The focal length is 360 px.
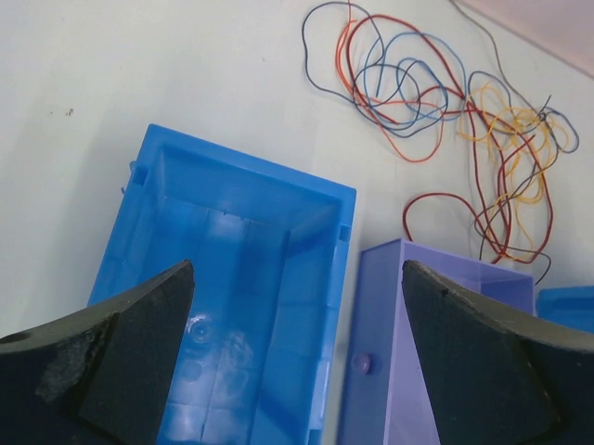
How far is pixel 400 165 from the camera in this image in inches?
17.13

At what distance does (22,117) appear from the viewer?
0.304 m

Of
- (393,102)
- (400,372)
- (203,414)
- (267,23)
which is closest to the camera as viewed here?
(203,414)

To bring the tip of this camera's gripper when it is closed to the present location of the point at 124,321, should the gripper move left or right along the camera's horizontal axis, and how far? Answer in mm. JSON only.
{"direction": "left", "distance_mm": 43}

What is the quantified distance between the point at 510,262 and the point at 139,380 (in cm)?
48.4

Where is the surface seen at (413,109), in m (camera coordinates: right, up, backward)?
(0.144, 0.147, -0.461)

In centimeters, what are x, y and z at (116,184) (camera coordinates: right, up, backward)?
(-16.2, 3.6, -31.9)

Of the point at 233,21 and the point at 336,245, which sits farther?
the point at 233,21

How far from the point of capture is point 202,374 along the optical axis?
308 mm

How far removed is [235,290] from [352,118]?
0.788ft

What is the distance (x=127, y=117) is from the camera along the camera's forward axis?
1.098 ft

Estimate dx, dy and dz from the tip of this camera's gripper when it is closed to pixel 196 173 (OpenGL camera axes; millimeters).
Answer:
(-75, 56, -119)

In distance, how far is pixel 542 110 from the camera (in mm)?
554

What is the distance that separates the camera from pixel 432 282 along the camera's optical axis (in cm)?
11.6

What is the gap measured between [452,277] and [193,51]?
0.377 meters

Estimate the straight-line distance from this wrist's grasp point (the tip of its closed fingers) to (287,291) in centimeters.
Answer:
18.4

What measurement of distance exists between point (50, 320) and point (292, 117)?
0.293 meters

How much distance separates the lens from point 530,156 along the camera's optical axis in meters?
0.523

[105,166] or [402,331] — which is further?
[402,331]

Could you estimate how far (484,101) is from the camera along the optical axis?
514 mm

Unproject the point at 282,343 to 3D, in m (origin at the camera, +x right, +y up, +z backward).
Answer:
(-0.015, -0.099, -0.303)

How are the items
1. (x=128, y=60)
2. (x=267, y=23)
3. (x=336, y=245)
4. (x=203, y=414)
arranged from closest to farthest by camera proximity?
(x=336, y=245), (x=203, y=414), (x=128, y=60), (x=267, y=23)

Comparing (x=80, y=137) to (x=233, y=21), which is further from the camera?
(x=233, y=21)

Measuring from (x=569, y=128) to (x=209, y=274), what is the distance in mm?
599

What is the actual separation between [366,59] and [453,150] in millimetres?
162

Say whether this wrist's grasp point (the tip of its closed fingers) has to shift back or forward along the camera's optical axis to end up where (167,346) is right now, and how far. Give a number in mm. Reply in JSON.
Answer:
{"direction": "back", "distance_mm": 29}

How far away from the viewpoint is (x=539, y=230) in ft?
1.630
